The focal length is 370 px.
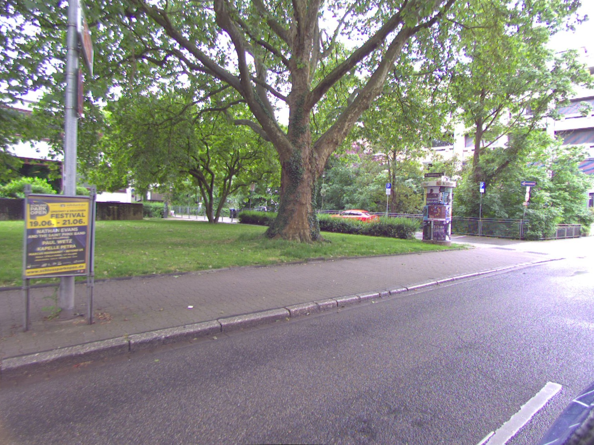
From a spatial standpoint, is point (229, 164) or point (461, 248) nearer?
point (461, 248)

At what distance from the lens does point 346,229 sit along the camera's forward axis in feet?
75.8

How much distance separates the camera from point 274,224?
12.4m

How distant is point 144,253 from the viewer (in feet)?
30.0

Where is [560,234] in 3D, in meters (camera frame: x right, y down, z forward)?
(17.49, 0.77, 24.90)

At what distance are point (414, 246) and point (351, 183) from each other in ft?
69.3

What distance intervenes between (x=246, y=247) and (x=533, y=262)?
31.8ft

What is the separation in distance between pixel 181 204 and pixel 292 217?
145 feet

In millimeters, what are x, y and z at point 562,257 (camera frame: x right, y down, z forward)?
(10552, 1325, 14951)

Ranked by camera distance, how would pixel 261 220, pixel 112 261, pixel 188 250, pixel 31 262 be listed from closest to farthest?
pixel 31 262
pixel 112 261
pixel 188 250
pixel 261 220

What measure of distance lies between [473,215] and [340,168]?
1354 centimetres

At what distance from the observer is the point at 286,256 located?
9827 millimetres

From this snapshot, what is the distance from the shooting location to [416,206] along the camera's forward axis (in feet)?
101

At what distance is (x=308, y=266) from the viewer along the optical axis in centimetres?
925

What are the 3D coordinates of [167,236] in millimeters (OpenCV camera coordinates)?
(-5064, 508, 14291)

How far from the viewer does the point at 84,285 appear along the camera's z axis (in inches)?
245

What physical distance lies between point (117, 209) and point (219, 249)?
18381 millimetres

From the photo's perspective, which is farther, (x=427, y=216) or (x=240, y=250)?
(x=427, y=216)

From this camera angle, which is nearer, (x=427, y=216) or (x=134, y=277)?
(x=134, y=277)

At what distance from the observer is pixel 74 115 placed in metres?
4.56

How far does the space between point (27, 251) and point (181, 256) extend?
4.91 metres

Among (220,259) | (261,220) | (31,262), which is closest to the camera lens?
(31,262)

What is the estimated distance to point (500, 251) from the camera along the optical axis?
15.3m
